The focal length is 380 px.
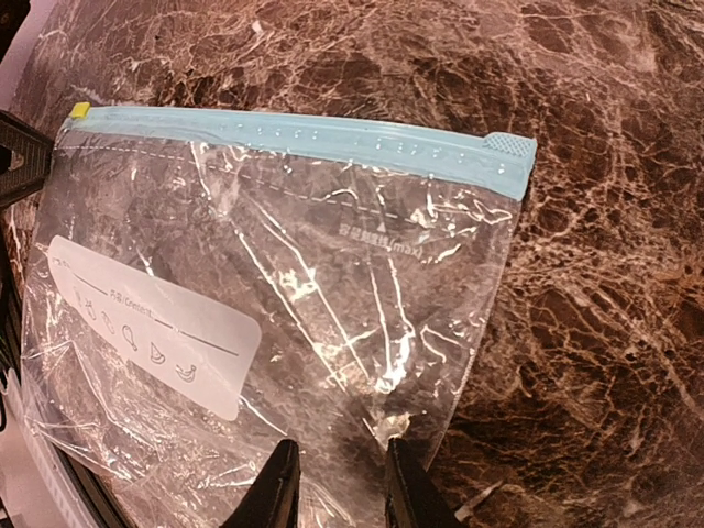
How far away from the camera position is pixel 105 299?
16.2 cm

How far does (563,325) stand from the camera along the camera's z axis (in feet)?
0.26

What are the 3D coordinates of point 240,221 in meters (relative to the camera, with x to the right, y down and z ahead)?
(-0.034, -0.015, 0.125)

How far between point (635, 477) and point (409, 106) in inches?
4.78

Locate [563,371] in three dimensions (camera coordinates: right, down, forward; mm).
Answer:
(55, 26, 80)

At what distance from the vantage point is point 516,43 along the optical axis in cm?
8.6

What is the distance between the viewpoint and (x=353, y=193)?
107mm

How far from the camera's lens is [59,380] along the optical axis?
7.50 inches

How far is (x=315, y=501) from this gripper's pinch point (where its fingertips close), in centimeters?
3.1

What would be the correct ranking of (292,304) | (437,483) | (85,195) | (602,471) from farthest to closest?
(85,195)
(292,304)
(437,483)
(602,471)

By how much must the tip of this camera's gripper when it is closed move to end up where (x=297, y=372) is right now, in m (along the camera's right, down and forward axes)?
(-0.014, -0.019, 0.019)

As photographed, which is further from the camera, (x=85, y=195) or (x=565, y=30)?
(x=85, y=195)

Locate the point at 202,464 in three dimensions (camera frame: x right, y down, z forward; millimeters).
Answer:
(-56, 80, 131)

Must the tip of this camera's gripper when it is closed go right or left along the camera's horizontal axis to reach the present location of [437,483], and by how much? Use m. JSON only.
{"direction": "right", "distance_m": 0.027}

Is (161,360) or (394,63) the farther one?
(161,360)

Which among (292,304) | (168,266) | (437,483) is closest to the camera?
(437,483)

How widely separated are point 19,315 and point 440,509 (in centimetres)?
35.7

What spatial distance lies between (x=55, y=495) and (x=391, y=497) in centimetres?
32.4

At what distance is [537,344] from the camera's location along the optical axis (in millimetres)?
83

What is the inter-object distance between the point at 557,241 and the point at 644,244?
0.02m

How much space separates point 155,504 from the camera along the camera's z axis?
5.82 inches

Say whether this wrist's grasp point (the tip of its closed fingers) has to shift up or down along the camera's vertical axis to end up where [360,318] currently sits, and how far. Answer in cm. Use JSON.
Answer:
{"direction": "up", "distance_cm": 3.7}

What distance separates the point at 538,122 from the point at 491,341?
0.190 ft

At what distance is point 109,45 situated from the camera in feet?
0.63

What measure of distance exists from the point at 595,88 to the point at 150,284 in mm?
171

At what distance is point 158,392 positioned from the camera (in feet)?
0.46
